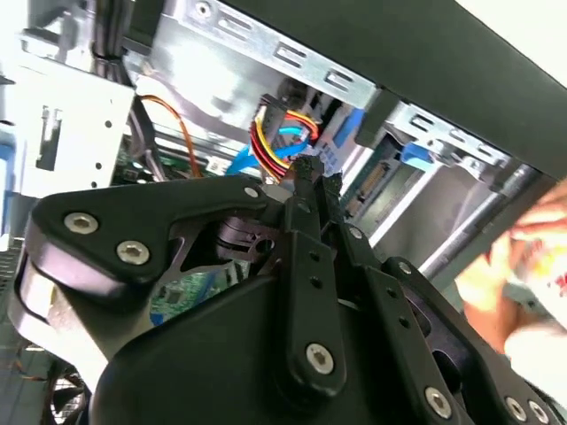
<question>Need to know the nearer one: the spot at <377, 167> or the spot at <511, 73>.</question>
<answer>The spot at <511, 73>.</answer>
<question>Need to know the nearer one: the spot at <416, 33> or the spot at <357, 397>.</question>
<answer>The spot at <357, 397>.</answer>
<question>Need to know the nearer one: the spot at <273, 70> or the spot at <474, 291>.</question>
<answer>The spot at <273, 70>.</answer>
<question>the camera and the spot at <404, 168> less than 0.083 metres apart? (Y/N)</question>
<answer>N.</answer>
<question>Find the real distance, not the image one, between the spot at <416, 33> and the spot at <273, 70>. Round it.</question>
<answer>About 0.18 metres.</answer>
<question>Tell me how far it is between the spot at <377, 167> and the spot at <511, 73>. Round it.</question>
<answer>About 0.07 metres.</answer>
